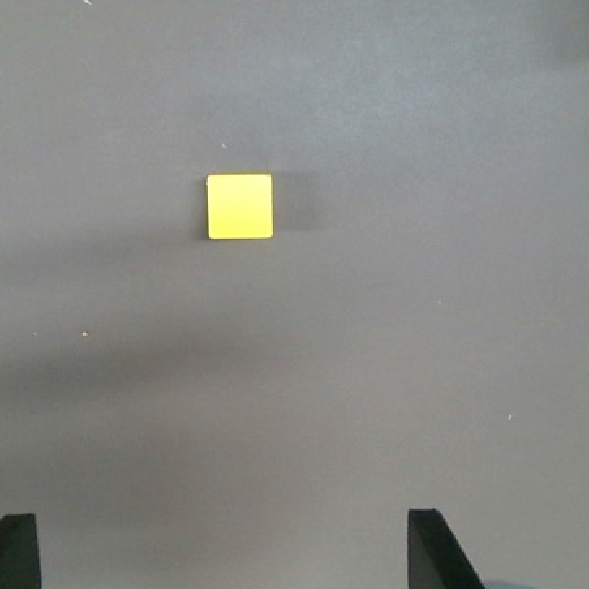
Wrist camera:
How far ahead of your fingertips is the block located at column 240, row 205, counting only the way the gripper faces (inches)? Estimated 13.1 in.
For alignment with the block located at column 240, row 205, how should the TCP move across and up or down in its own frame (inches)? The gripper should go 0.2 in left and 3.6 in up.
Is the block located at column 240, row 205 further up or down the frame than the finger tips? The block located at column 240, row 205 is further up in the frame.
